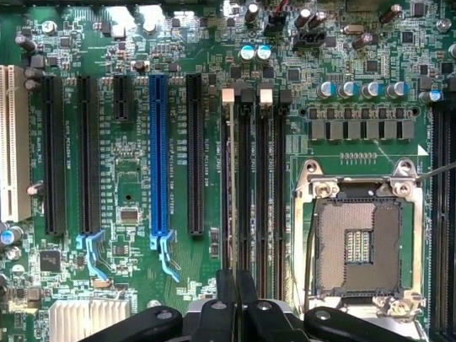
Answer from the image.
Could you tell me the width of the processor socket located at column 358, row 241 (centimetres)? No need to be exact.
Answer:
5 centimetres.
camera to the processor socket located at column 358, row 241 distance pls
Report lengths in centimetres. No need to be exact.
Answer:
19 centimetres.
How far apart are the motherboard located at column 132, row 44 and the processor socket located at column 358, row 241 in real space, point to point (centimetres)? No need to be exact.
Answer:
18 centimetres.
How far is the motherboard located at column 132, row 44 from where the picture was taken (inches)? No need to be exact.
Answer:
8 inches.
